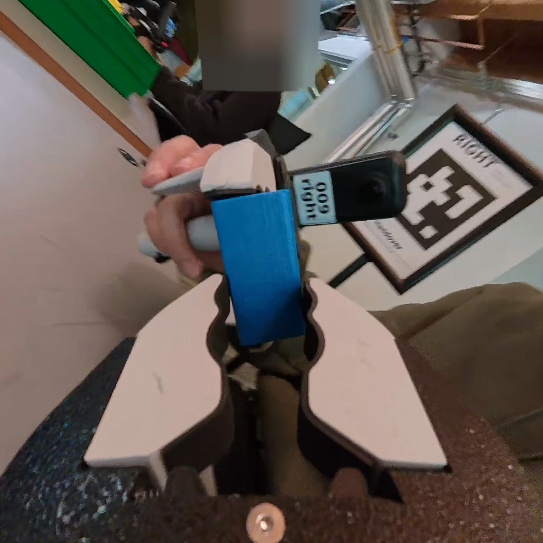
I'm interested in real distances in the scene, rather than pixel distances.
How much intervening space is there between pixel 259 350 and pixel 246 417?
0.343 feet

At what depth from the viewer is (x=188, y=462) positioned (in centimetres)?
6.3

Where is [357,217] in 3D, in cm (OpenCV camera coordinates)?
(6.5, -3.9, 24.7)

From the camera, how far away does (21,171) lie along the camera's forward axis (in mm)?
270

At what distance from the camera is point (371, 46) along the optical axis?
3.552 m

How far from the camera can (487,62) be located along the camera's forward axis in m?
3.301

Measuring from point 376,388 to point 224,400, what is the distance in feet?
0.121

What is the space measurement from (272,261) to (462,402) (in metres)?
0.081

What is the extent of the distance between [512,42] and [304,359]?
4131 mm

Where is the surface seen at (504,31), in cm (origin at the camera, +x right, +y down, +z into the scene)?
(210.3, -212.0, 316.2)

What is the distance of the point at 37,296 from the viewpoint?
192 millimetres

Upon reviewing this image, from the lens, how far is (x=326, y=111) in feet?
13.146

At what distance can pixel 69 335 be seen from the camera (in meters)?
0.188

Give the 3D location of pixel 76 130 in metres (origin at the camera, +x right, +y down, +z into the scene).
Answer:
(-0.249, -0.175, 0.425)

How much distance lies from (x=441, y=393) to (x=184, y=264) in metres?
0.176

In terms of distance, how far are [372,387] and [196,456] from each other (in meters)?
0.044

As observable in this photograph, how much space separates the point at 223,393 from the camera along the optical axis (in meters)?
0.073

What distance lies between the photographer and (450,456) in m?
0.059
